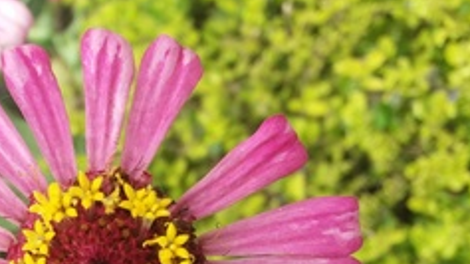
| camera-to-point at (344, 239) distance | 7 inches. |
| z offset the point at (276, 6) from the white and pink petal near (292, 231) | 3 inches. |
| depth of the point at (284, 225) | 7 inches. |
| viewer distance to the point at (102, 114) | 7 inches. |
| est. distance the point at (284, 225) to the point at (102, 114) | 1 inch. |
| distance from the point at (276, 6) to the point at (344, 239) | 4 inches. |
